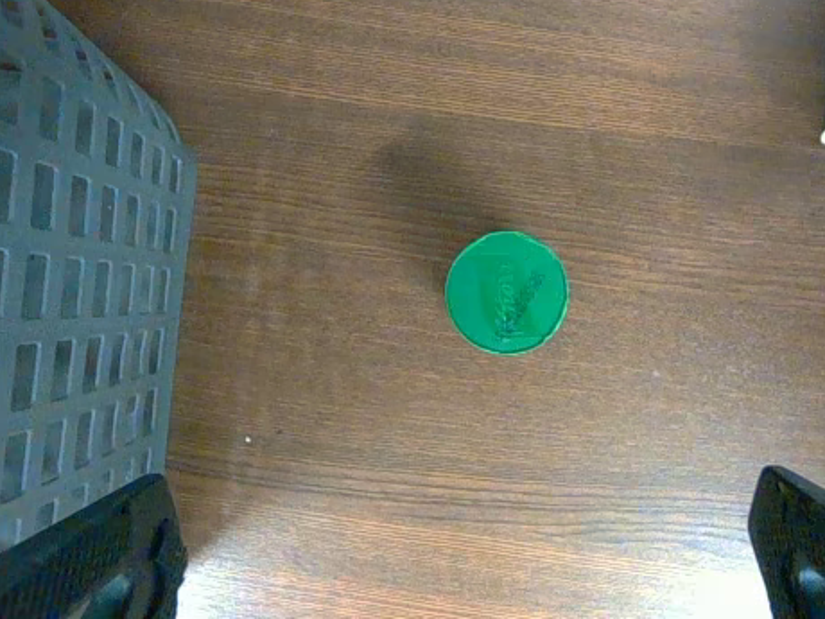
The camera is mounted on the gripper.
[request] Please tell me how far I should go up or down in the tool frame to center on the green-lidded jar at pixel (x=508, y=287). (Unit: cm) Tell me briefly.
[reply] You'd move 6.0cm down.
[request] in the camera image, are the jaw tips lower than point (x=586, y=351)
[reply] Yes.
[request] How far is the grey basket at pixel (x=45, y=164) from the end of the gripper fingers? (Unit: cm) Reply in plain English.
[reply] Straight-line range from the fingertips to the grey basket at pixel (x=45, y=164): 24.4cm.
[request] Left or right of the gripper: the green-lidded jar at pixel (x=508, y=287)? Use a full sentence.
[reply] Aligning the TCP with the green-lidded jar at pixel (x=508, y=287) requires a shift to the right.
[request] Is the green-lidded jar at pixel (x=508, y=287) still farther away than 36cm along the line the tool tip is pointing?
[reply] No.
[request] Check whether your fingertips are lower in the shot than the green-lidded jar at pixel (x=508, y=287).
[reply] Yes.
